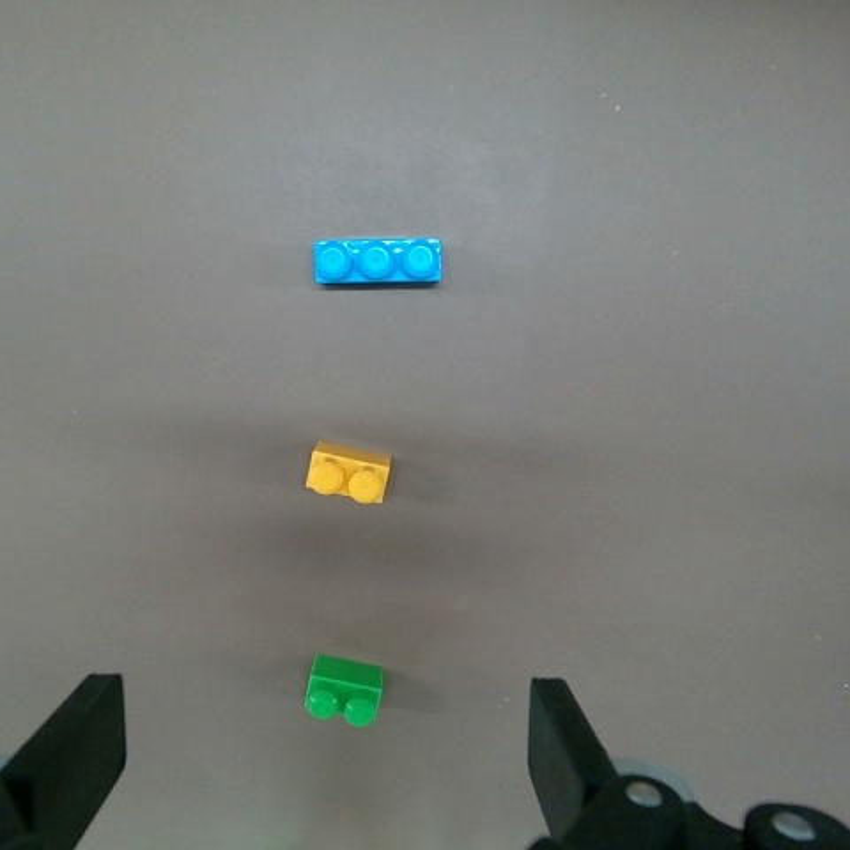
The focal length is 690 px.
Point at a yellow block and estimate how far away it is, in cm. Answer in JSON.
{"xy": [342, 470], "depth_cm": 54.1}
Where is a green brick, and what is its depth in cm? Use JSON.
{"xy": [346, 686], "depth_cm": 58.1}
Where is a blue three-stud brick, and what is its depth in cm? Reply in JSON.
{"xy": [342, 261], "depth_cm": 49.6}
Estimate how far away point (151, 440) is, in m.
0.581
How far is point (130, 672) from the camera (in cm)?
62.7
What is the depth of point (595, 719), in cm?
62.3
